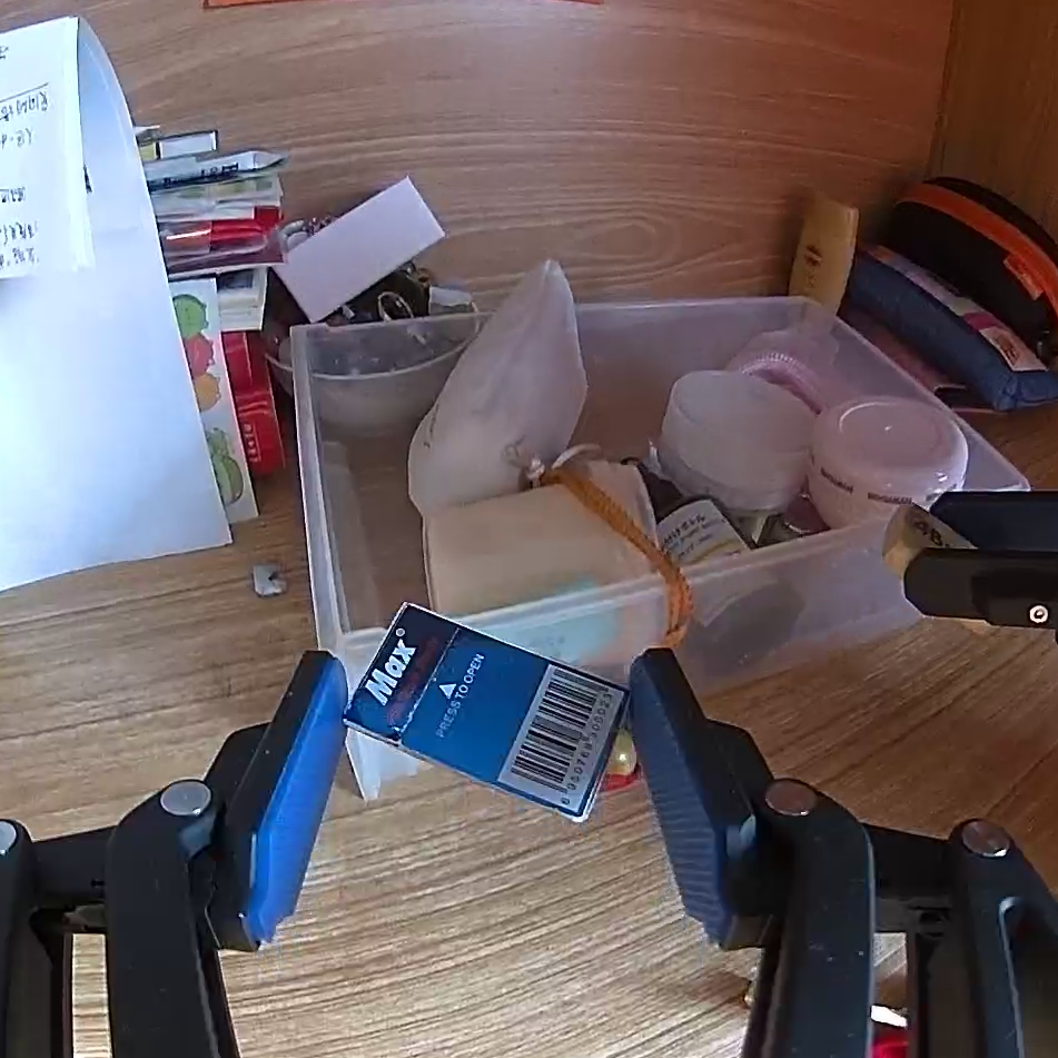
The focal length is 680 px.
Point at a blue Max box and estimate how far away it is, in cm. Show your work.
Position in the image: (484, 725)
Opposite edges: (369, 663), (608, 758)
Apparent size = √((608 - 369)² + (758 - 663)²) = 257 px
Actual size ≈ 4.6 cm
Depth = focal length · actual size / apparent size = 680 · 4.6 / 257 = 12.2 cm
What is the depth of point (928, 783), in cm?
18.9
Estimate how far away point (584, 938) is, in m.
0.16
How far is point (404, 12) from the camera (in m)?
0.28
